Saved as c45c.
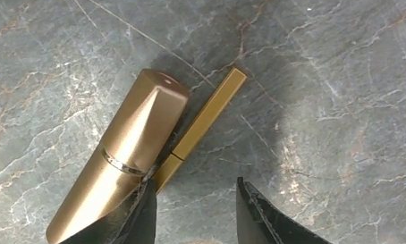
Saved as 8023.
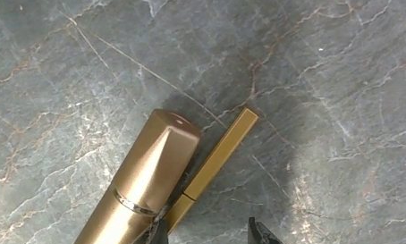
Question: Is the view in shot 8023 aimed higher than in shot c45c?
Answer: yes

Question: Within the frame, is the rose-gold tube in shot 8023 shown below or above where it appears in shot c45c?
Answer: below

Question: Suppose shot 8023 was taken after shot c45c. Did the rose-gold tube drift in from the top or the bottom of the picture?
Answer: the top

